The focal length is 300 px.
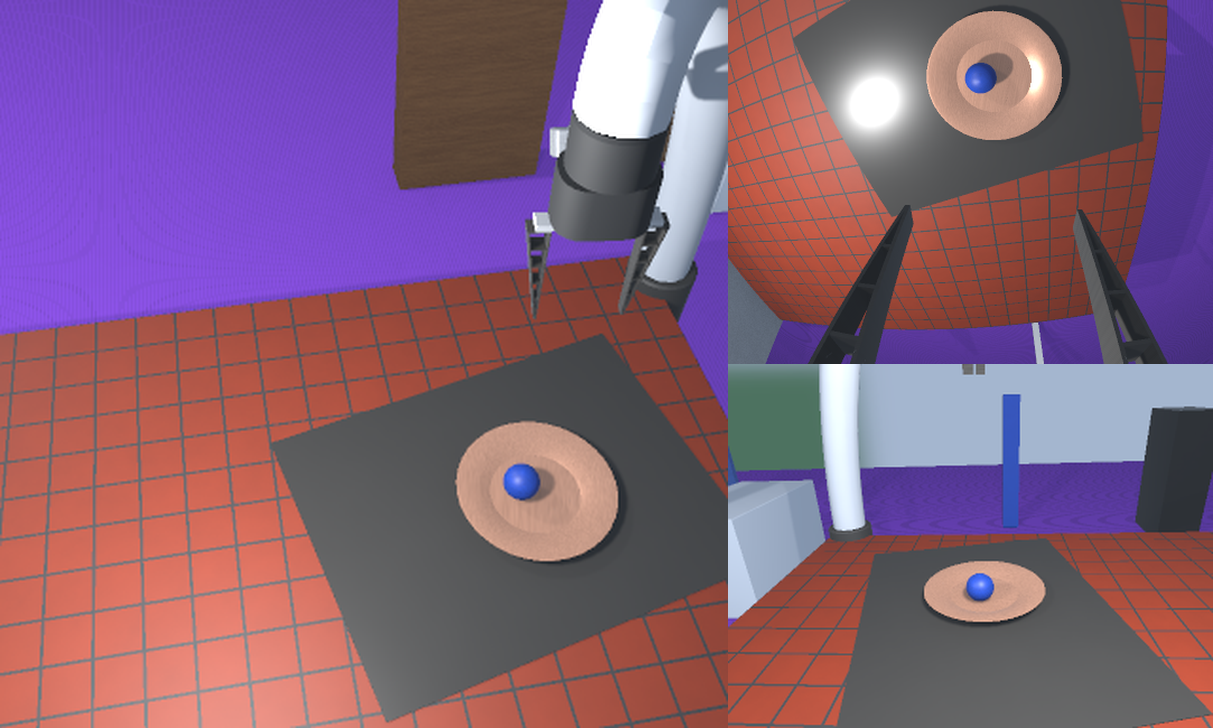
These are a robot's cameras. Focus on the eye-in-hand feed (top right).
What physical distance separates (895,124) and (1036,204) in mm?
261

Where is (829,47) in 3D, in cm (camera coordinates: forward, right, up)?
(36.2, -20.3, 18.8)

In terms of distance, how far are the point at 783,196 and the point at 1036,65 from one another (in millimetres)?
508

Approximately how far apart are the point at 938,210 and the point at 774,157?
0.319 m

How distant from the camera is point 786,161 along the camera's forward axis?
1.530 feet

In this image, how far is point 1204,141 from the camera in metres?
1.050

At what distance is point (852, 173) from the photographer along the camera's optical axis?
47.4 cm

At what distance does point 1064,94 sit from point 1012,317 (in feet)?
1.786

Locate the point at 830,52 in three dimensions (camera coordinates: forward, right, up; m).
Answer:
(0.366, -0.202, 0.181)

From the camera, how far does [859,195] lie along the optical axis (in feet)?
1.630

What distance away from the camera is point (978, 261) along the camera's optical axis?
570mm

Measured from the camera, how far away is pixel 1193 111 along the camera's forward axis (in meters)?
0.983

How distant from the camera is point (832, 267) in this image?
609mm

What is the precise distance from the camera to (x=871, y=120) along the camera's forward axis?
42.1cm

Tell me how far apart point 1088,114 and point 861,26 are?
34.0 cm

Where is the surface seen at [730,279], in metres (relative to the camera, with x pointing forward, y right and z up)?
(0.633, -0.696, -0.268)

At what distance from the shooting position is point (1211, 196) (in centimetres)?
120.6

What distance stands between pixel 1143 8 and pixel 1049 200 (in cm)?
33.8
